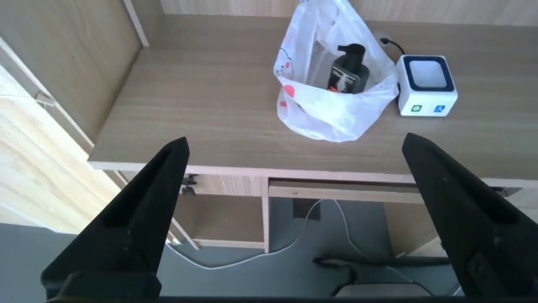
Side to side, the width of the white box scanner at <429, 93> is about 9.5 cm.
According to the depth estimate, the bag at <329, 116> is 45.9 cm from the camera.
